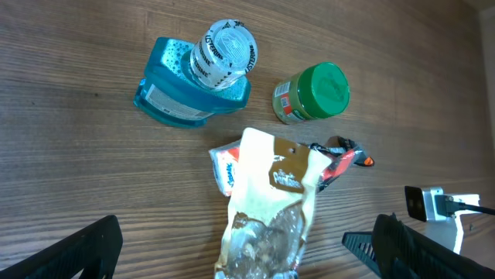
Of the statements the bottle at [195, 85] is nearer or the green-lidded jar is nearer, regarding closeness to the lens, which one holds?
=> the bottle is nearer
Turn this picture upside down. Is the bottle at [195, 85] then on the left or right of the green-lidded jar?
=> right
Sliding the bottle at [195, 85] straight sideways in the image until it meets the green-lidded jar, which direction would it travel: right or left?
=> right
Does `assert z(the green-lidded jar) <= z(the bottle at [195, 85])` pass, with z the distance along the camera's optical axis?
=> no
